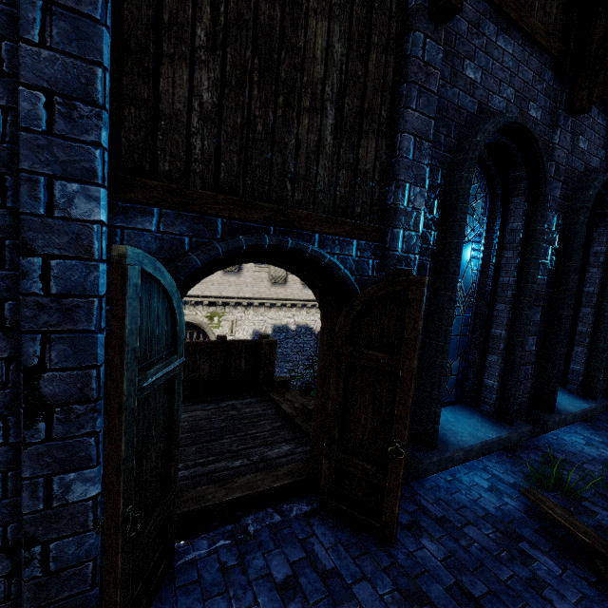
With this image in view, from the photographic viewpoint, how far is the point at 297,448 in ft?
14.9

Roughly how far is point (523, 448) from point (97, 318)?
20.9ft

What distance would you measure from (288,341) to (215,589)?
80.8ft

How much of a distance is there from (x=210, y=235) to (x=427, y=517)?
3.79 meters

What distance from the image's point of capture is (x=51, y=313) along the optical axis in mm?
1941

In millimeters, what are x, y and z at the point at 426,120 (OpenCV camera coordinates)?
(1301, -1959, 3240)

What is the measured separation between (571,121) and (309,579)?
685cm

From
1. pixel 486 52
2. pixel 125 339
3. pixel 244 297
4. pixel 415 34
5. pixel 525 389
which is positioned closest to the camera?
pixel 125 339

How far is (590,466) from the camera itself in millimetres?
4727

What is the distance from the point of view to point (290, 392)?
20.9 feet

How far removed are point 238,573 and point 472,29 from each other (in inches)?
239

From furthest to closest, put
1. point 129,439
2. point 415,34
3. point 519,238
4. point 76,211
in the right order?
point 519,238 > point 415,34 > point 76,211 > point 129,439

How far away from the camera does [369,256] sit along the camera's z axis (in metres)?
3.32

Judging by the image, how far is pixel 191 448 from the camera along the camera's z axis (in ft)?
14.2

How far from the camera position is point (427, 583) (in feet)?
8.74

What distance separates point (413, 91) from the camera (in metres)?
3.11

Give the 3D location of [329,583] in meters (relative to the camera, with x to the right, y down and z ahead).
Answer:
(0.21, 2.39, 2.59)

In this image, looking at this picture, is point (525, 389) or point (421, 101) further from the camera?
point (525, 389)

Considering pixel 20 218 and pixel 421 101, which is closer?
pixel 20 218

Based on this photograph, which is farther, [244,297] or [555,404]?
[244,297]

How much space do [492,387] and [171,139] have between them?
517cm

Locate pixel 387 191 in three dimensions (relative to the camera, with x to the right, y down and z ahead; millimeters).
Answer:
(898, -1217, 3285)

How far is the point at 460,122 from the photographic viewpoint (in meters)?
3.59
